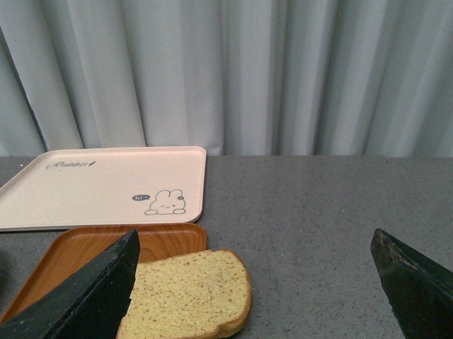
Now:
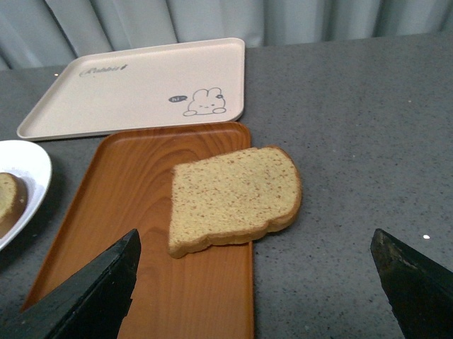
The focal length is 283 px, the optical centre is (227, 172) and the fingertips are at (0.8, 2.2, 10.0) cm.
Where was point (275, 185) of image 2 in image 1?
[227, 288]
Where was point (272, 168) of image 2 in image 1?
[224, 271]
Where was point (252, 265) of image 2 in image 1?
out of view
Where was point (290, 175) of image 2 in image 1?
[241, 278]
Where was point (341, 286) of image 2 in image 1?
out of view
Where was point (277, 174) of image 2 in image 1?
[229, 277]
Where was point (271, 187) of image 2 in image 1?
[223, 290]
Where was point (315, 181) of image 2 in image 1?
[265, 283]
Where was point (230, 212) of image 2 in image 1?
[182, 316]
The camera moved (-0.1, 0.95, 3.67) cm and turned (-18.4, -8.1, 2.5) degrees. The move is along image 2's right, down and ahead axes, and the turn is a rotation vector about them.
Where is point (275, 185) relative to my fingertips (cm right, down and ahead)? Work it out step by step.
Same point in image 1: (227, 288)
Lens distortion: small
Without the rotation = (227, 288) rotated by (18.4, 8.1, -2.5) degrees = (269, 191)
Parallax in x = 269 − 275 = -6 px, too small to triangulate
Depth ≈ 28.4 cm
Right of the camera = (x − centre x) × depth ÷ focal length = (275 − 227) × 28.4 ÷ 283 = 4.8 cm
Down from the camera = (y − centre y) × depth ÷ focal length = (185 − 172) × 28.4 ÷ 283 = 1.3 cm
Offset = (right, down, depth) − fingertips = (4.8, 1.3, 28.4) − (0.8, 2.2, 10.0) = (4.0, -0.9, 18.4) cm
Would closing now pinch that exact spot? no
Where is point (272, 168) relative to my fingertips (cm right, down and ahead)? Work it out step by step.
Same point in image 1: (224, 271)
Lens distortion: small
Without the rotation = (224, 271) rotated by (18.4, 8.1, -2.5) degrees = (266, 176)
Parallax in y = 176 − 168 = 8 px, too small to triangulate
Depth ≈ 29.9 cm
Right of the camera = (x − centre x) × depth ÷ focal length = (272 − 227) × 29.9 ÷ 283 = 4.8 cm
Down from the camera = (y − centre y) × depth ÷ focal length = (168 − 172) × 29.9 ÷ 283 = -0.4 cm
Offset = (right, down, depth) − fingertips = (4.8, -0.4, 29.9) − (0.8, 2.2, 10.0) = (4.0, -2.6, 19.9) cm
Would closing now pinch that exact spot? no
